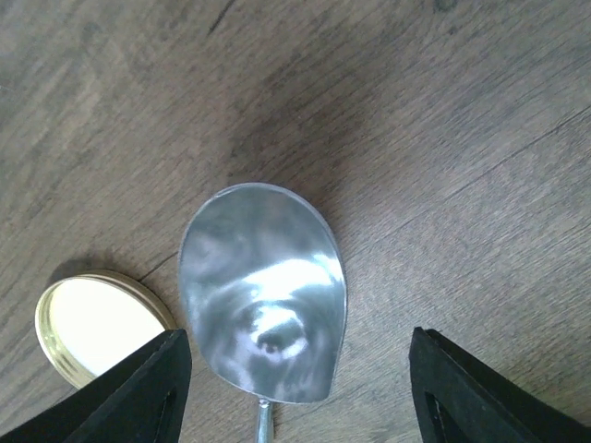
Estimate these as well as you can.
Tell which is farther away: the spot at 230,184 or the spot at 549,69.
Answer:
It would be the spot at 230,184.
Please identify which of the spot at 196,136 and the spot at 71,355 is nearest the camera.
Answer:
Looks like the spot at 196,136.
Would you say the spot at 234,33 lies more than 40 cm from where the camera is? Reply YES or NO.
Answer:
NO
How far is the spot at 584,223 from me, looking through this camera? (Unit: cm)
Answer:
I'd estimate 14.1 cm.
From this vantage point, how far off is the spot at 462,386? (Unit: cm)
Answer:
Depth: 6.7 cm.
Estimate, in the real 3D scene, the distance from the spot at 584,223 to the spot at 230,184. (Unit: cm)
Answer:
My estimate is 14.8 cm.
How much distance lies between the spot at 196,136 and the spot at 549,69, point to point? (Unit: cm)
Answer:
Estimated: 14.0 cm.
